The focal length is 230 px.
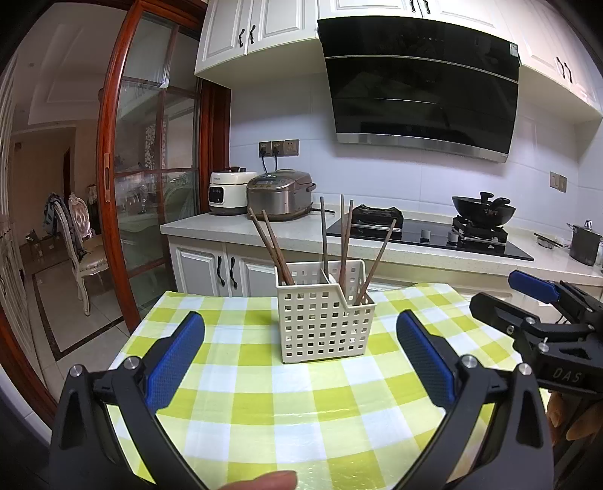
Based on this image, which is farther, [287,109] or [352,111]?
[287,109]

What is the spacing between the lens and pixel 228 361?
1.118 feet

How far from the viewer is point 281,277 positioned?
0.354 metres

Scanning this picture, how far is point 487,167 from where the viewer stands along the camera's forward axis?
872mm

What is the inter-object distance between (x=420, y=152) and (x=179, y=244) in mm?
1249

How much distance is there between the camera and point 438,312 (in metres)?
0.464

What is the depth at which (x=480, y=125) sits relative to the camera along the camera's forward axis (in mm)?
710

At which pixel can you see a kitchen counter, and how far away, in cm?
(234, 230), 83.8 cm

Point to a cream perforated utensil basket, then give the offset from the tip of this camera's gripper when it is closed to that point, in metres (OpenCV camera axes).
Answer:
(323, 323), offset (0.034, 0.076, 0.197)

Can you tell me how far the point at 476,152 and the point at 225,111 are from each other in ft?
4.848

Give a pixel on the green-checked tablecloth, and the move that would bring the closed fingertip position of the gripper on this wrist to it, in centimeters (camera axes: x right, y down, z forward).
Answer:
(286,406), offset (-1.9, 17.9, 13.1)

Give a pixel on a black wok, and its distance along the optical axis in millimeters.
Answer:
(484, 210), 642 millimeters

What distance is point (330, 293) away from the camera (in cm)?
30.7

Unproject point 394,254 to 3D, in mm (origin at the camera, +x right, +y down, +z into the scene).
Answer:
(262, 17, 618)

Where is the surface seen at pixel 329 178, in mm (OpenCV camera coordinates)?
(158, -379, 1213)

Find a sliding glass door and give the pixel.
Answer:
[150,188]

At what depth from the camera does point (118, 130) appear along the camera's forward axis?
732mm

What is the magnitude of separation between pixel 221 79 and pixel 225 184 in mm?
697

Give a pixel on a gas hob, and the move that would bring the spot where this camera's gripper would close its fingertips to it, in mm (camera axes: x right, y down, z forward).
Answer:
[426,234], offset (405, -80, 545)

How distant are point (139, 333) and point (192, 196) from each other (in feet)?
3.858

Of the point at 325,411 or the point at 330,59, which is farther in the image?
the point at 330,59

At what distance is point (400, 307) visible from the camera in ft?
1.652

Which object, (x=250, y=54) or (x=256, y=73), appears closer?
(x=250, y=54)
